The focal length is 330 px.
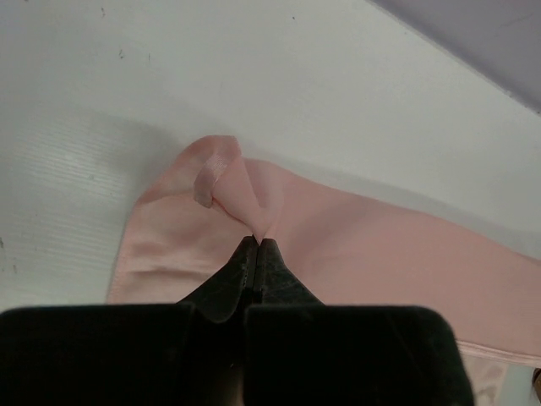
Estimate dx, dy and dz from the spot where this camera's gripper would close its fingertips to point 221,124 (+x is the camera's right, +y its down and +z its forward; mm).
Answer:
(-36, -82, 114)

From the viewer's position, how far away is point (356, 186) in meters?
0.315

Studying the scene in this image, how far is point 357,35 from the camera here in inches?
11.68

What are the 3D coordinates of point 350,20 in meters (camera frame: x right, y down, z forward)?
(0.069, -0.167, 0.292)

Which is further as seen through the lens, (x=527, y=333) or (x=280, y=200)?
(x=527, y=333)

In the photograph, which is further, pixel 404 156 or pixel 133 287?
pixel 404 156

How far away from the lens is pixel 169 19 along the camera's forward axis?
0.241 metres

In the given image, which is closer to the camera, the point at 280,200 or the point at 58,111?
the point at 58,111

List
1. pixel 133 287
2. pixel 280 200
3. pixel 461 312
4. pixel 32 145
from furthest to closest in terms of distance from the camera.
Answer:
pixel 461 312 > pixel 280 200 > pixel 133 287 > pixel 32 145

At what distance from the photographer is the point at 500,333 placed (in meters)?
0.397

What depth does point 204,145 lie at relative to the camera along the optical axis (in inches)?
10.21

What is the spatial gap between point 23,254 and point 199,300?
215mm

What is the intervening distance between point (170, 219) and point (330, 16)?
0.719ft

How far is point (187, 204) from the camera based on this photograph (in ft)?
0.843

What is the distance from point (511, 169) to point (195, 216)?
375 millimetres

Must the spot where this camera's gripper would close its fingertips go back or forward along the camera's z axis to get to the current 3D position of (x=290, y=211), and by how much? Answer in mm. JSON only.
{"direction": "forward", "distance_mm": 138}

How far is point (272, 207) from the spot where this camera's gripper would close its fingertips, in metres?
0.126

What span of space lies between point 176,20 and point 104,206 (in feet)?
0.483

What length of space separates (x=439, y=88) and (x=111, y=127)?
31.2 centimetres

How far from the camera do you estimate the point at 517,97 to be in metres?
0.381

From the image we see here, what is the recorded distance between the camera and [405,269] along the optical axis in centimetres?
33.9

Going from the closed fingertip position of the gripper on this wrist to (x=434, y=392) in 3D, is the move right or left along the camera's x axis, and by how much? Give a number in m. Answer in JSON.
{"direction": "right", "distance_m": 0.020}

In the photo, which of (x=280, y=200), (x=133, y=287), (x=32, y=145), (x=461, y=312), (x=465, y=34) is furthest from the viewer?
(x=461, y=312)

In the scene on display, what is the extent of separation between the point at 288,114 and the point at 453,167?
201 millimetres

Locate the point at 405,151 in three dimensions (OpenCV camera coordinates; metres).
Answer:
(0.133, -0.056, 0.331)

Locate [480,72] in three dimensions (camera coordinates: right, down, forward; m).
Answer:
(0.225, -0.147, 0.355)

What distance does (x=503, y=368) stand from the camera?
41.5 cm
